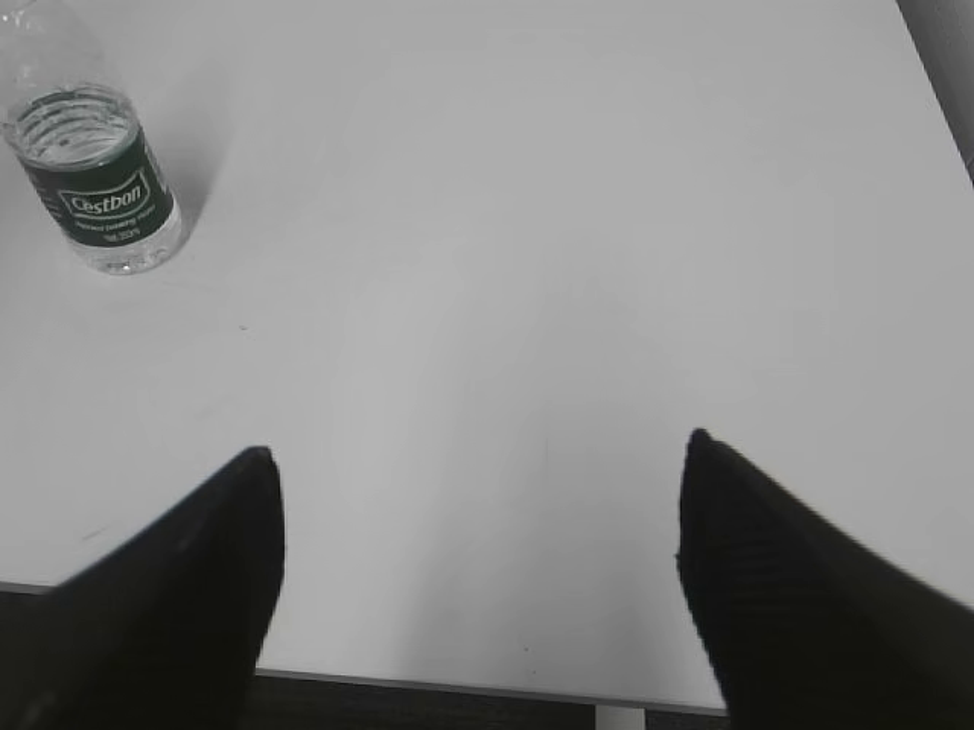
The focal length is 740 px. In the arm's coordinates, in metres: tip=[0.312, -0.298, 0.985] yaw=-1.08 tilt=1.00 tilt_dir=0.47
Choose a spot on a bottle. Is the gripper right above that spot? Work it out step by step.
Bottle: pixel (99, 183)
Going straight down, the gripper lands at: (457, 690)
Offset right in the image ~ -0.173 m
Offset up in the image ~ 0.216 m
Image right, in the arm's axes = (cos(yaw), sin(yaw)) = (cos(-1.08), sin(-1.08)) = (0.471, -0.882)
Image up, in the arm's axes = (-sin(yaw), cos(yaw)) = (0.882, 0.471)
Move = offset right * image right + offset up * image up = -0.173 * (0.471, -0.882) + 0.216 * (0.882, 0.471) = (0.109, 0.254) m
New position = tip + move = (0.312, -0.298) + (0.109, 0.254) = (0.421, -0.044) m
Length of the move = sqrt(0.109**2 + 0.254**2) = 0.276 m
Lined up (within 0.02 m)? 0.276 >= 0.02, so no
